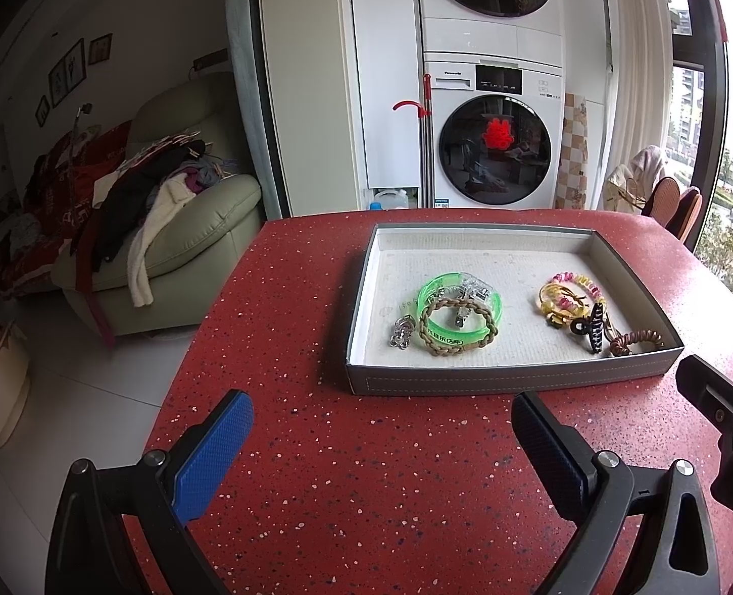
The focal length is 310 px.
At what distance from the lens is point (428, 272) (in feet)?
1.086

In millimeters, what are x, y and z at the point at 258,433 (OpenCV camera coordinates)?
(-80, 100, 204)

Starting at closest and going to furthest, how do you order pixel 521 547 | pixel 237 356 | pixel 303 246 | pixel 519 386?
pixel 521 547
pixel 519 386
pixel 237 356
pixel 303 246

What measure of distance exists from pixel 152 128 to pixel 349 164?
111.6 centimetres

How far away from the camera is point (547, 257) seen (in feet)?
1.100

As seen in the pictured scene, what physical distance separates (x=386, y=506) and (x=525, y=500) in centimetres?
8.5

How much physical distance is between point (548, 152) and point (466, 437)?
1.337 m

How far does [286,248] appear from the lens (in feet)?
1.389

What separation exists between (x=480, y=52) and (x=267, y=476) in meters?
1.357

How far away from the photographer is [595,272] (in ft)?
0.994

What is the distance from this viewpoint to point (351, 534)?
0.143m

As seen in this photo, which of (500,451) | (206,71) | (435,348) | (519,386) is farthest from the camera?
(206,71)

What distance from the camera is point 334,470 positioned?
17.8 centimetres

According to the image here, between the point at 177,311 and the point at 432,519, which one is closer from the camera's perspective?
the point at 432,519

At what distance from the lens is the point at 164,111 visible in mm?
1101

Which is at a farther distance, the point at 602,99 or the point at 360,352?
the point at 602,99

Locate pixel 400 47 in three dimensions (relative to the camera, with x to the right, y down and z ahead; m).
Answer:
(0.119, -0.977, 0.922)

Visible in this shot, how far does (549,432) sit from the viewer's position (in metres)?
0.073

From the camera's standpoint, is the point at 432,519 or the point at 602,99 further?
the point at 602,99

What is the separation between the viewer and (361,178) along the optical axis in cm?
109.8

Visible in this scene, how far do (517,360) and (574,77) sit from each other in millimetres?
1536

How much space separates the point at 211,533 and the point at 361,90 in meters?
1.353

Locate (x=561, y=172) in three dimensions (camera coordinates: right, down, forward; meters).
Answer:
(0.895, -0.589, 1.155)
